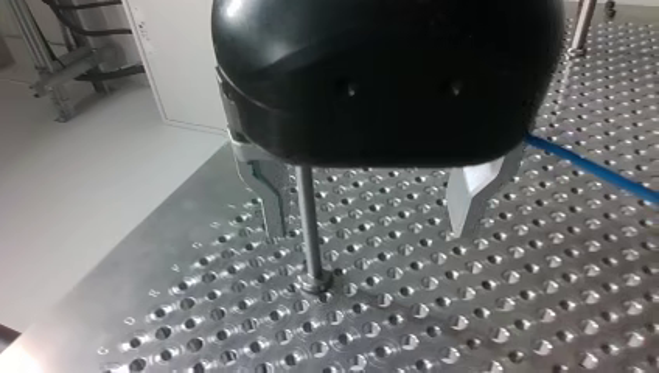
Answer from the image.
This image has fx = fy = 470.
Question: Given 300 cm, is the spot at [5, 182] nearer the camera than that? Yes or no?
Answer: yes

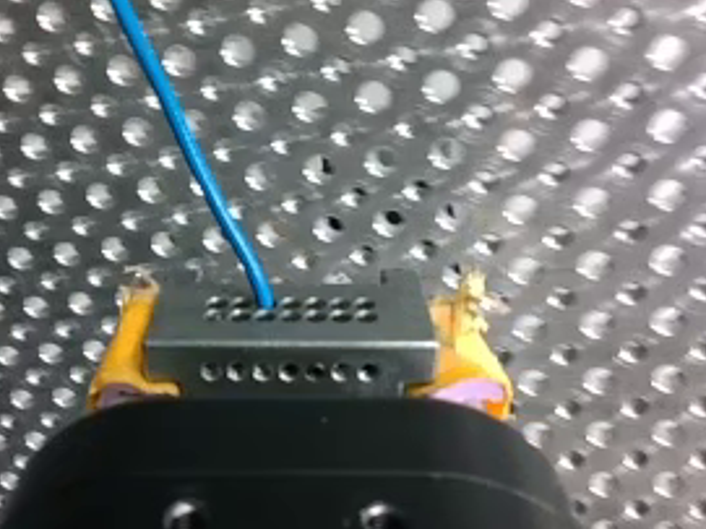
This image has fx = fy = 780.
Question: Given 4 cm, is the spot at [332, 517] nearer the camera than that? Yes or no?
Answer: no

